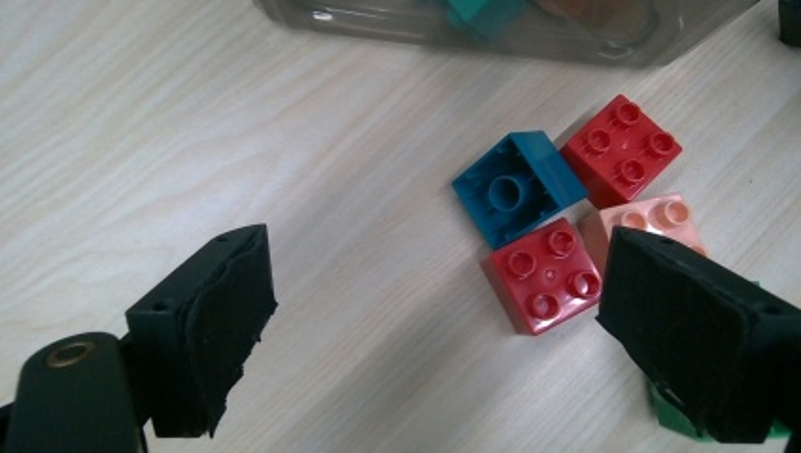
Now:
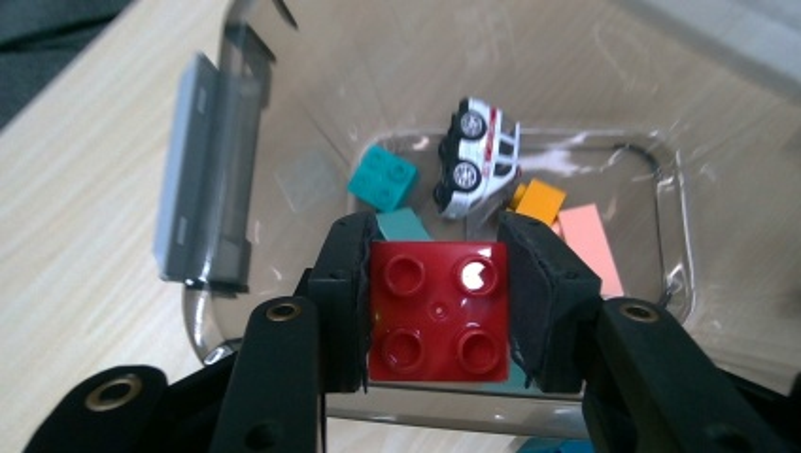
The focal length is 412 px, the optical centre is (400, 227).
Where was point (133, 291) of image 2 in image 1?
out of view
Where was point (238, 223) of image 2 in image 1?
out of view
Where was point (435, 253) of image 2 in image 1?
moved
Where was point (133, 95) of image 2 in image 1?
out of view
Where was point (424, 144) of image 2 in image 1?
out of view
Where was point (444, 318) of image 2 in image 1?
moved
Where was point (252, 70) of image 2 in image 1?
out of view
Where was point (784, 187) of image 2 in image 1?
out of view
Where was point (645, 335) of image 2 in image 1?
on the gripper
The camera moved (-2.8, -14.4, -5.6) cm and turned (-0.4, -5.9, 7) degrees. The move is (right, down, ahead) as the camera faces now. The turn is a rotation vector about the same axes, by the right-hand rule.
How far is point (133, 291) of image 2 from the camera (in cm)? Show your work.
In image 1: out of view, so can't triangulate
Depth by eye ~ 27.2 cm
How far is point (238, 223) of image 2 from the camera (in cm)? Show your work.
In image 1: out of view, so can't triangulate
Depth by eye ~ 14.4 cm
